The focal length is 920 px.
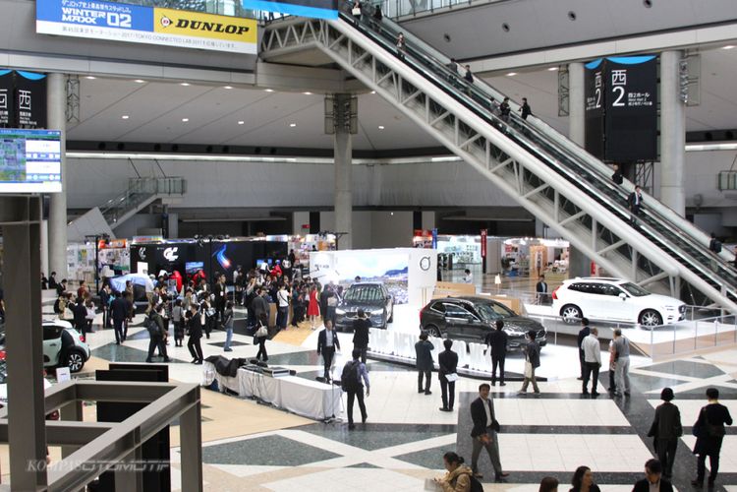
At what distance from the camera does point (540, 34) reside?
31.0 m

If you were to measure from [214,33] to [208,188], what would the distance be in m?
17.4

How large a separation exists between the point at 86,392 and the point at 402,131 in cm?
4588

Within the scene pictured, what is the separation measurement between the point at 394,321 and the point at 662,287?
293 inches

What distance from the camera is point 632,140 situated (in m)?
29.2

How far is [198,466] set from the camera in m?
4.77

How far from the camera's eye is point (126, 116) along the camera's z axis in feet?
138

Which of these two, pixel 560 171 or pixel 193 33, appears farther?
pixel 193 33

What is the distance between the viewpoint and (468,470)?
8508mm

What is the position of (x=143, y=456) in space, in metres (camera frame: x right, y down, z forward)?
(-1.13, 1.06, 4.64)

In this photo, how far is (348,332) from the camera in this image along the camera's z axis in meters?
24.8

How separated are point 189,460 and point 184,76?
32249mm

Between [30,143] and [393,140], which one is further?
[393,140]

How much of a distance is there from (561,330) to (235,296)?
13.0 m

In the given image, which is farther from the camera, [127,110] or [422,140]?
[422,140]

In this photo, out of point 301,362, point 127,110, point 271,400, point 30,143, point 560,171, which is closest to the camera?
point 271,400

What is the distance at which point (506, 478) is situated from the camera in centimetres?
1180

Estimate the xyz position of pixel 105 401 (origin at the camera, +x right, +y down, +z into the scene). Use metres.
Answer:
(-1.50, 0.89, 5.25)

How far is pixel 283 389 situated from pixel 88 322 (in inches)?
391

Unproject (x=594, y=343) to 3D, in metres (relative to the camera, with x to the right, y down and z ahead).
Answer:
(4.02, 1.74, 16.36)

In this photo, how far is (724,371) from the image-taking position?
18.6 meters

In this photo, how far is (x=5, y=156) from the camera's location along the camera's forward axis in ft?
101

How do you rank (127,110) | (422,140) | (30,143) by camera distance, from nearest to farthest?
(30,143), (127,110), (422,140)
